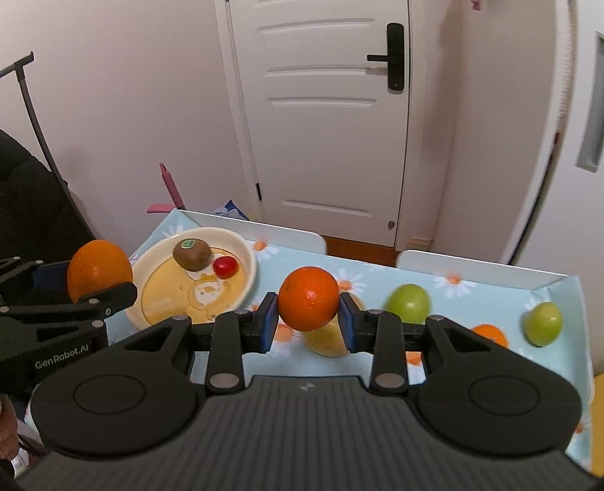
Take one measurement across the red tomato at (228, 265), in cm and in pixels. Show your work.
Actual size ≈ 3.5 cm
Endpoints: (214, 272), (237, 261)
Size in the image = √((237 - 214)² + (272 - 261)²) = 25 px
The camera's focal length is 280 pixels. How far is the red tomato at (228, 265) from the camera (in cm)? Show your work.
Distance from the camera = focal length × actual size / size in the image = 280 × 3.5 / 25 = 39.2 cm
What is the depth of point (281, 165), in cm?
138.5
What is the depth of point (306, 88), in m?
1.09
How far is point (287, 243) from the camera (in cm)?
41.6
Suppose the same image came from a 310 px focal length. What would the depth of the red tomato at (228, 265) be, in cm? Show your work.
Distance from the camera = focal length × actual size / size in the image = 310 × 3.5 / 25 = 43.4 cm
